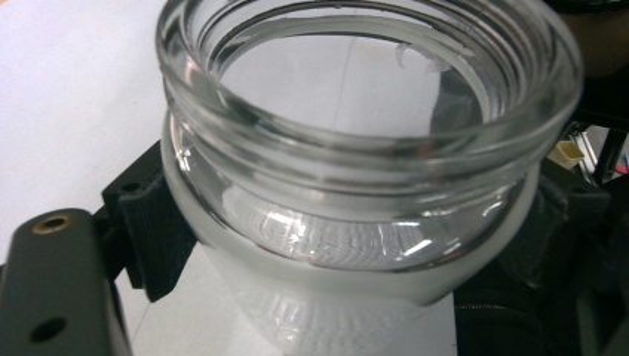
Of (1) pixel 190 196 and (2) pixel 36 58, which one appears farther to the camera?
(2) pixel 36 58

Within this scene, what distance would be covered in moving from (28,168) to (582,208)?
33.8 cm

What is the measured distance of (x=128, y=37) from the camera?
1.205ft

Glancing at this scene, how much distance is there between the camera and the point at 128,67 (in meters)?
0.336

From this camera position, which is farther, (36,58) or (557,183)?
(36,58)

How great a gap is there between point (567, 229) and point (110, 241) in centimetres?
10.2

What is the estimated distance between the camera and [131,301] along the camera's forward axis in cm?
20.4

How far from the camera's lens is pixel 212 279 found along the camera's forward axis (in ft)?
0.711

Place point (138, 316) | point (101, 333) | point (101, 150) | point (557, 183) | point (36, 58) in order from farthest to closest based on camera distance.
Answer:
point (36, 58) → point (101, 150) → point (138, 316) → point (557, 183) → point (101, 333)

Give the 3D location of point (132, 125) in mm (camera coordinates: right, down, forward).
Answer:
(-163, -47, 289)

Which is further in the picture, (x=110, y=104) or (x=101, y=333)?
(x=110, y=104)

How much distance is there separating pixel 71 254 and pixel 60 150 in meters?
0.265

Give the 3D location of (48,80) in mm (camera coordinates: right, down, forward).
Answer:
(-260, -95, 313)

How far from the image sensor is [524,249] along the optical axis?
8.0 cm

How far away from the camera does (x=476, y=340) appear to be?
22.1 cm

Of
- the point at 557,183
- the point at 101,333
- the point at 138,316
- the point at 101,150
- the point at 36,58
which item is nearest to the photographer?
the point at 101,333

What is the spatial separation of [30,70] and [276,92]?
307mm

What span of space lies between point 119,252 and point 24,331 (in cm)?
2.8

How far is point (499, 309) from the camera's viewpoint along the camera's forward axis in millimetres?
236

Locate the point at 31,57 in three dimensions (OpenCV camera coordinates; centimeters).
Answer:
(-29.2, -12.5, 33.2)

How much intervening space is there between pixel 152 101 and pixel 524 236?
1.057ft

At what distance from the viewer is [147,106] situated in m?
0.305

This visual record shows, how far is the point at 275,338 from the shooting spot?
0.196 m
